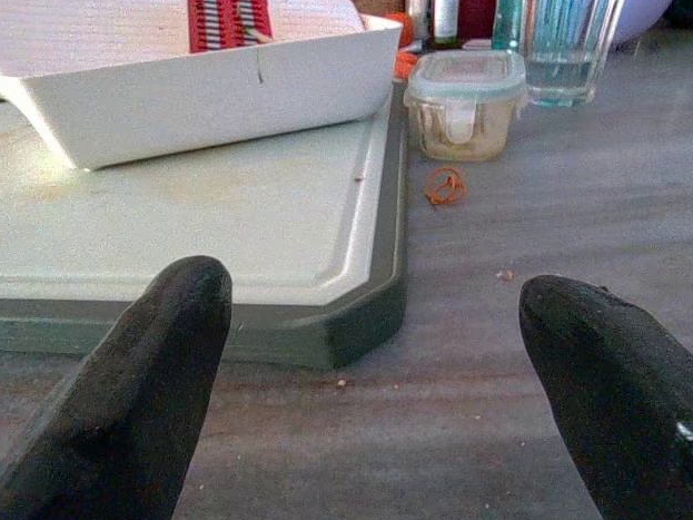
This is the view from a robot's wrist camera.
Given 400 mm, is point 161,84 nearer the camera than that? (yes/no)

Yes

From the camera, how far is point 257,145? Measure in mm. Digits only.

253

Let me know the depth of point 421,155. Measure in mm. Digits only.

270

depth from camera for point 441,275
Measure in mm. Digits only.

174

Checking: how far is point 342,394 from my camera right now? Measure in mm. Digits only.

131

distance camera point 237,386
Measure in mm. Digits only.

135

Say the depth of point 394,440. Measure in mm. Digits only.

118

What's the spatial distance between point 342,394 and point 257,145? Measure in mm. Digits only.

168

